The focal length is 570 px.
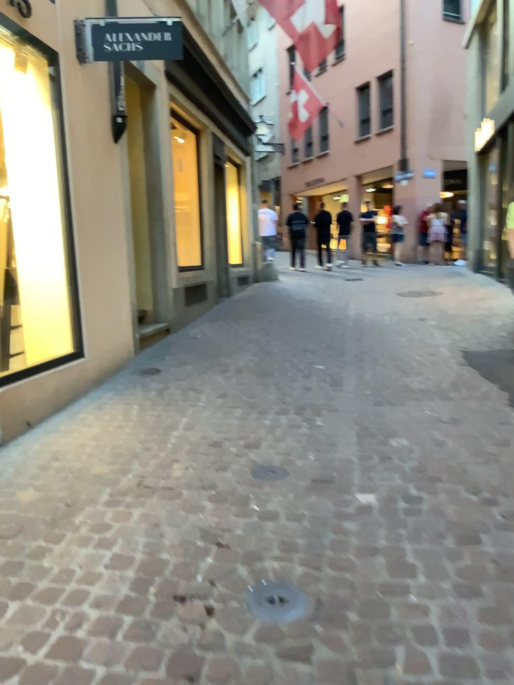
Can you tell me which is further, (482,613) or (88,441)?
(88,441)

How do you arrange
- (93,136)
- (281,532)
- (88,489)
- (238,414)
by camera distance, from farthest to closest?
(93,136) > (238,414) > (88,489) > (281,532)

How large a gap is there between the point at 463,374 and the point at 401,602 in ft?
9.58

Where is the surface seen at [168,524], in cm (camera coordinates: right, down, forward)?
(-36, 79, 237)

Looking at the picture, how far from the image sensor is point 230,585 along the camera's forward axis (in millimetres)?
1952

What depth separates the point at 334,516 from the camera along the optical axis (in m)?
2.42

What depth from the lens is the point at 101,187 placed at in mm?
4645

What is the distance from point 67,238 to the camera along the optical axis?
420 cm

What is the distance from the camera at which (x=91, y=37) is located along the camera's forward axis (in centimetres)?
431

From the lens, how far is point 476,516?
2.34 m

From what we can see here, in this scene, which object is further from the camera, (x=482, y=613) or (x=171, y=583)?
(x=171, y=583)

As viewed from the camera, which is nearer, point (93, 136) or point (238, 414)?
point (238, 414)

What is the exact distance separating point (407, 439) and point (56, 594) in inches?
80.2

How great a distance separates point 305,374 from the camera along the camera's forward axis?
4.69 m

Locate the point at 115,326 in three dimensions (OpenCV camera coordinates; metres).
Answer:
(-1.19, -0.07, 4.83)

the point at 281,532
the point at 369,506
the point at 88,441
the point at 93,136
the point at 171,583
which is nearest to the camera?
the point at 171,583

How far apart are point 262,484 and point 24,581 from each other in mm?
1131

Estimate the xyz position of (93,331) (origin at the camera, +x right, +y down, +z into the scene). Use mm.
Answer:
(-1282, -25, 4504)

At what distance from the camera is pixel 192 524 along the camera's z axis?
2.37m

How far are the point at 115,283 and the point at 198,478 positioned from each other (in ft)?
8.19

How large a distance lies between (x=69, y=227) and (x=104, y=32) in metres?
1.55

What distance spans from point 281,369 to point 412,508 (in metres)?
2.52

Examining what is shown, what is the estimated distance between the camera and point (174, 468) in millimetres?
2932
